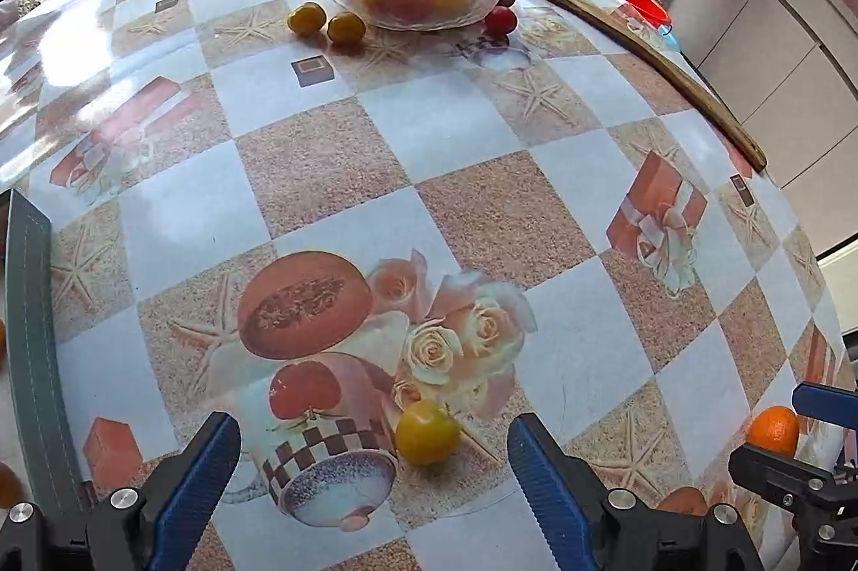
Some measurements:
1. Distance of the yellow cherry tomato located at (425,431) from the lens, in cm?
The yellow cherry tomato located at (425,431) is at a depth of 12.6 centimetres.
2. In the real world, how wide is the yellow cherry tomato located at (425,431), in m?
The width of the yellow cherry tomato located at (425,431) is 0.022 metres.
